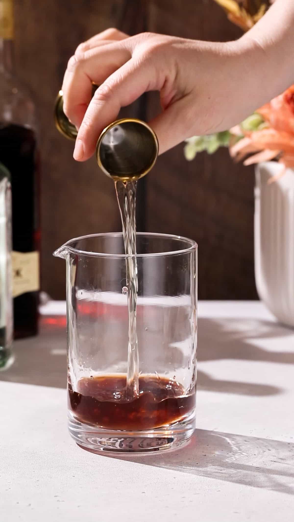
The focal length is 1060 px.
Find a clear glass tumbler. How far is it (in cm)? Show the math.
Location: (110, 342)
Edges: (132, 450), (137, 234)
Size in the image = sqrt((137 - 132)^2 + (450 - 234)^2) = 216 px
Real size: about 14.7 cm
Depth = focal length * real size / size in the image = 1060 * 14.7 / 216 = 72.1 cm
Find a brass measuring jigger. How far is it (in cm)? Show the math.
Location: (118, 145)
Edges: (54, 115), (153, 163)
Size in the image = sqrt((153 - 54)^2 + (163 - 115)^2) = 110 px
Real size: about 7.7 cm
Depth = focal length * real size / size in the image = 1060 * 7.7 / 110 = 74.2 cm
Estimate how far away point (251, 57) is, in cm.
82.4
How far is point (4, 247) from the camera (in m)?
0.943
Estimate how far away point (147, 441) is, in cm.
71.5
